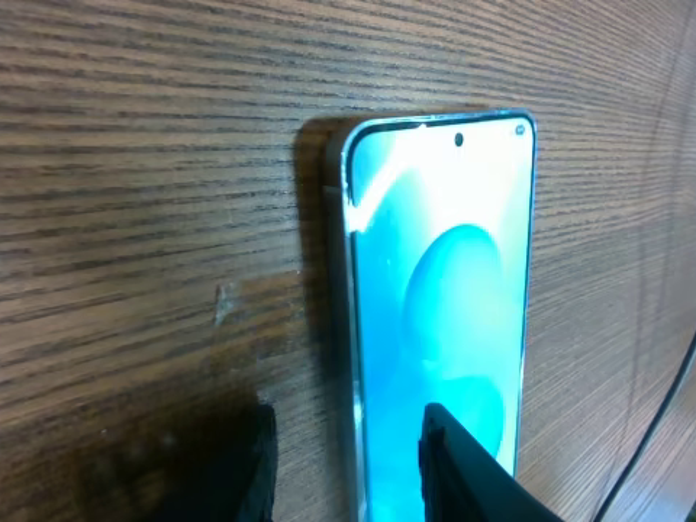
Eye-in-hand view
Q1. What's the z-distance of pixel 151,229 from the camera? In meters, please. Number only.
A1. 0.076

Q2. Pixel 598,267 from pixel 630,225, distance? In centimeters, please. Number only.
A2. 3.6

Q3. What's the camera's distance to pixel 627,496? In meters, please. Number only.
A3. 0.328

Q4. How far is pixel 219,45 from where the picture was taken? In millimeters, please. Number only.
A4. 78

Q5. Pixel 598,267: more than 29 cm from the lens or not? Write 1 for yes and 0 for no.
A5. 0

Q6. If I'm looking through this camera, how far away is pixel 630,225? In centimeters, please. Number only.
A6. 22.4

